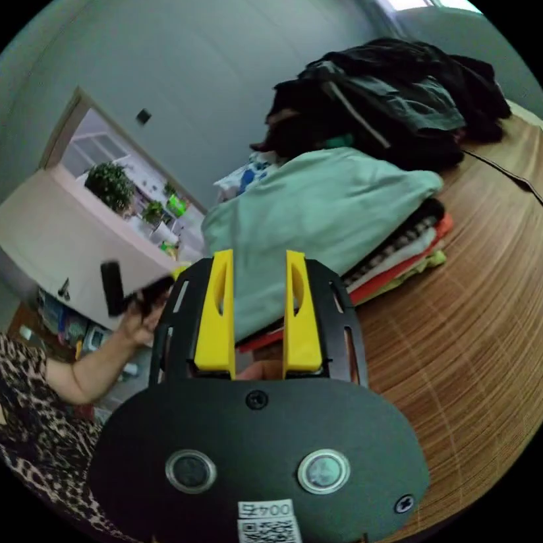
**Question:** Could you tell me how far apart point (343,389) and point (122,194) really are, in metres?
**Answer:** 3.20 meters

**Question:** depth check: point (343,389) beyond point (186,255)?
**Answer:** no

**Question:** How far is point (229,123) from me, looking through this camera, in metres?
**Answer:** 1.22 meters

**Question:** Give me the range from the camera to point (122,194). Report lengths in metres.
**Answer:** 2.04 meters

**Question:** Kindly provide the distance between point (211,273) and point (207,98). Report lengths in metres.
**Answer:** 1.73 meters

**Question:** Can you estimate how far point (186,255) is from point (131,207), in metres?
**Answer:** 1.25 meters

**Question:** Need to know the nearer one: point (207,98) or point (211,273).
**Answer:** point (211,273)

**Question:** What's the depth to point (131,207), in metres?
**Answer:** 2.32 meters

